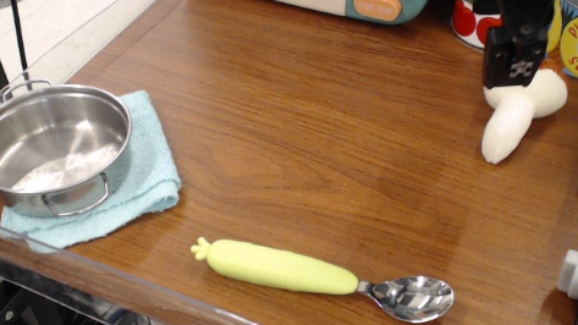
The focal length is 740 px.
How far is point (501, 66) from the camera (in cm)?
38.7
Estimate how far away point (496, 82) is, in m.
0.41
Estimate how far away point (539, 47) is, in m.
0.37
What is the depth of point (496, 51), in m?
0.38
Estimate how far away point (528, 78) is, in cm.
40.7
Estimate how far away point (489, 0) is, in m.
0.44
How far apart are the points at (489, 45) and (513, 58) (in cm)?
1.6
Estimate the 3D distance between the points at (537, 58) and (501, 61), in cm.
1.8
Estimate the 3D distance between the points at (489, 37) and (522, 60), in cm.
2.2
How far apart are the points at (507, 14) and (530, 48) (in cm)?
2.3
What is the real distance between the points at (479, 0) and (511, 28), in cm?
8.8
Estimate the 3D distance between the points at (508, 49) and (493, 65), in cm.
1.4
